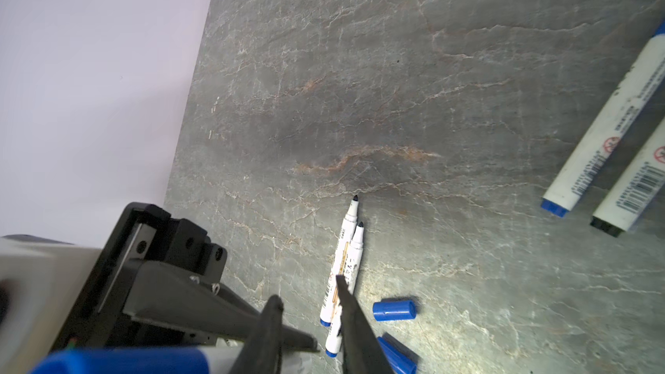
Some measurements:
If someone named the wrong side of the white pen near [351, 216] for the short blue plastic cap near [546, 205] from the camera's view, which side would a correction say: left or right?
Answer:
right
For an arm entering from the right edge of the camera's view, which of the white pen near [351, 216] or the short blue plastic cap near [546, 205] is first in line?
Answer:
the short blue plastic cap
